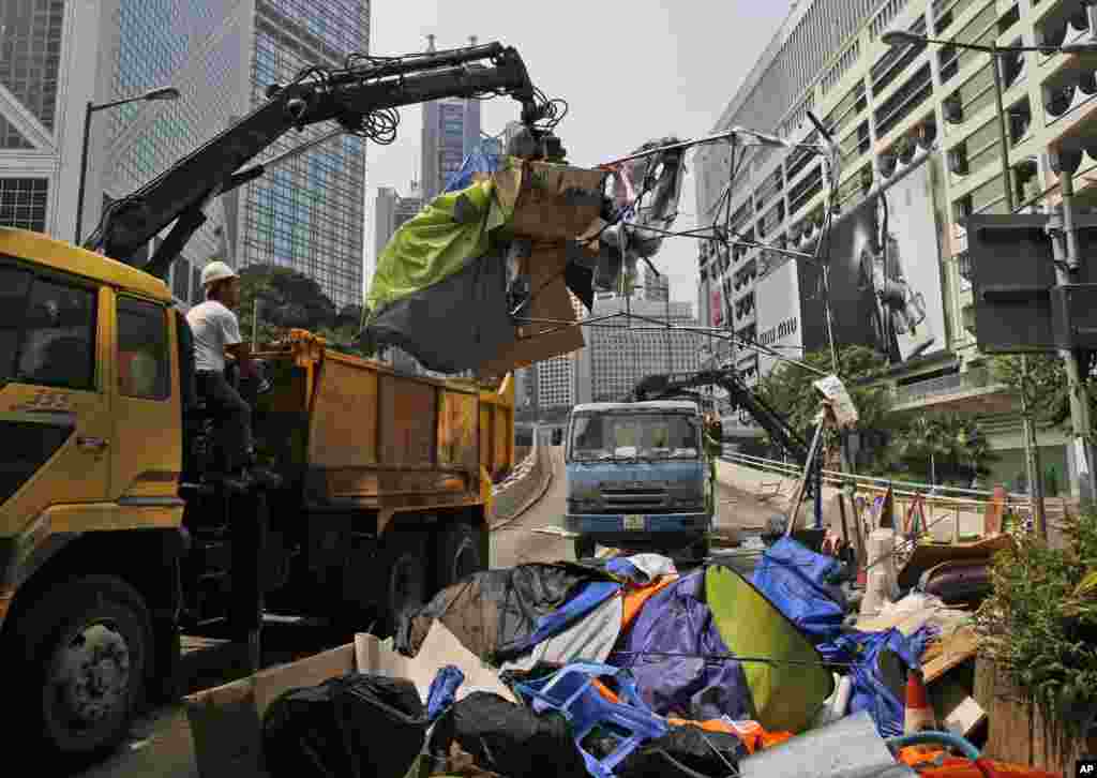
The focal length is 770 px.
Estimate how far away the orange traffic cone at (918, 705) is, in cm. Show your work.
Edges: (909, 671), (924, 730)
True span ~ 30.7 cm
Span in the image = sqrt((924 - 909)**2 + (730 - 671)**2) = 61 px
Distance from the camera = focal length * true span / span in the image = 770 * 30.7 / 61 = 387.5 cm
